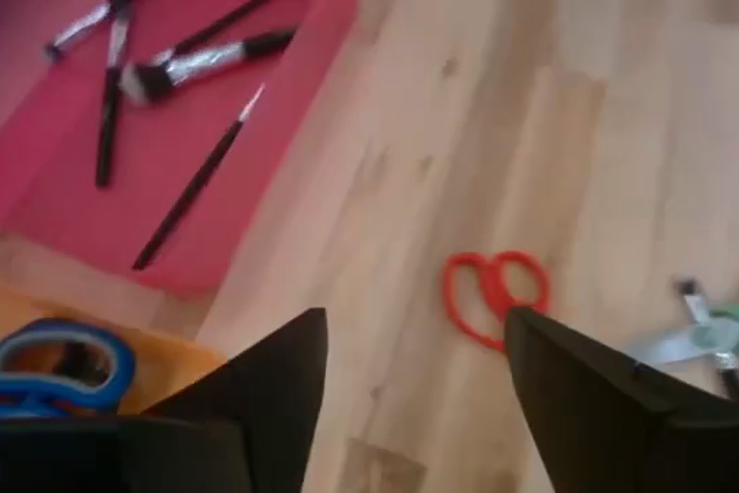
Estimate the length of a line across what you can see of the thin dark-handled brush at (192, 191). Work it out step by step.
Physical span ≈ 13.2 cm
Opposite edges: (138, 269), (261, 92)
Span in pixels = sqrt((261 - 138)^2 + (269 - 92)^2) = 216 px
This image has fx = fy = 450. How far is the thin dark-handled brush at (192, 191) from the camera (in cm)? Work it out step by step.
Depth = focal length * physical span / span in pixels = 450 * 13.2 / 216 = 27.5 cm
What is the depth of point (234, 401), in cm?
6.2
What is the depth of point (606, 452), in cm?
6.9
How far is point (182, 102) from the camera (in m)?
0.28
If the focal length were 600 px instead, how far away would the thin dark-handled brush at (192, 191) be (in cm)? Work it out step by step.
Depth = focal length * physical span / span in pixels = 600 * 13.2 / 216 = 36.7 cm
